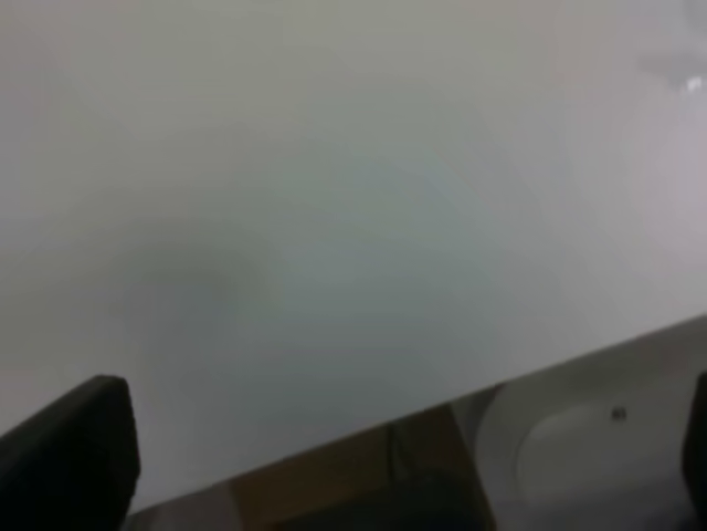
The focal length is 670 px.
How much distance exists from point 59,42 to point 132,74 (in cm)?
2.6

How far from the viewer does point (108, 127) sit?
0.23 metres

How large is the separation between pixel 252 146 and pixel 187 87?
0.03m

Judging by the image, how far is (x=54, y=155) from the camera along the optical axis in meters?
0.23

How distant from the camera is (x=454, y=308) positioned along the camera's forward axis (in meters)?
0.25

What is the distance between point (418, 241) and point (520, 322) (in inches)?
1.91

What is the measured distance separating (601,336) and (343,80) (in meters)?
0.13

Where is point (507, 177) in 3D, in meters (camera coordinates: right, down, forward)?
(0.055, -0.030, 0.240)

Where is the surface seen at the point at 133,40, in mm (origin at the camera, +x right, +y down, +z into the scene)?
(-74, -75, 230)

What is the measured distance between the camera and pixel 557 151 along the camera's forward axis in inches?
9.42

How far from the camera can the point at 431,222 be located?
24.1 cm

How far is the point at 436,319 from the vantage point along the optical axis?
24.7cm

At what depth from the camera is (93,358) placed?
24.5 cm

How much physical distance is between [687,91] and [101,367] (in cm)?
23.2

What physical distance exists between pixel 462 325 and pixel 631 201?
75 millimetres

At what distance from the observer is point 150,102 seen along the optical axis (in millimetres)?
232

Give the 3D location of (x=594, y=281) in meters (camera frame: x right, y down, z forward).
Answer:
(0.088, 0.007, 0.246)

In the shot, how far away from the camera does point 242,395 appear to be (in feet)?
0.81
